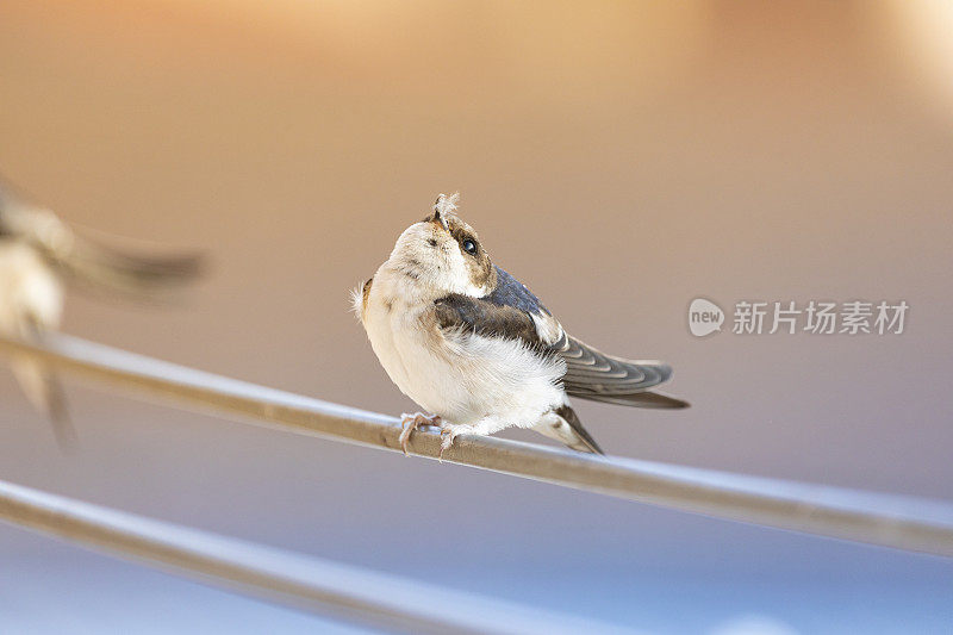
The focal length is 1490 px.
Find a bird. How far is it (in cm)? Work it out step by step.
Location: (485, 342)
Edge pixels: (373, 275), (685, 406)
Span in the image = √((685 - 373)² + (406 - 275)²) = 338 px
Physical span ≈ 10.4 cm
Distance = focal length × physical span / span in the image = 1490 × 10.4 / 338 = 45.8 cm
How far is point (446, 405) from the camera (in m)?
0.459
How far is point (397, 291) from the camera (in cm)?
45.2
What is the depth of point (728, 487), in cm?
30.4
